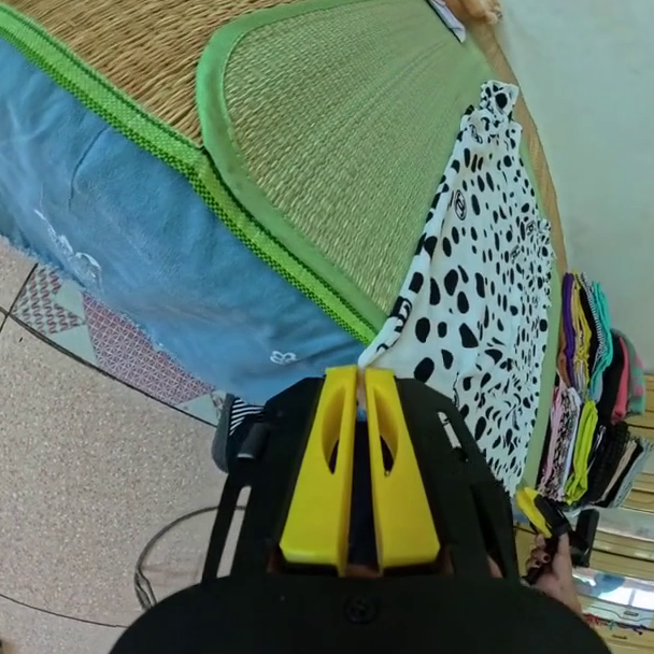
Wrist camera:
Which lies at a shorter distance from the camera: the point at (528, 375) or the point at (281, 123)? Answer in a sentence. The point at (281, 123) is closer.
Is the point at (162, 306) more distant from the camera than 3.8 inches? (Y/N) Y
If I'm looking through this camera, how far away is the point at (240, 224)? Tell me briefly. About 6.3 inches.
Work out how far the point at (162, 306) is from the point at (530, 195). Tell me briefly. Estimated: 31.8 inches.
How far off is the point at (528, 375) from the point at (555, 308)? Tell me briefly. ~20.1 inches
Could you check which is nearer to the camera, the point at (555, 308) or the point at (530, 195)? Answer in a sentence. It's the point at (530, 195).
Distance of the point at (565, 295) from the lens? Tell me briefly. Depth: 37.9 inches.
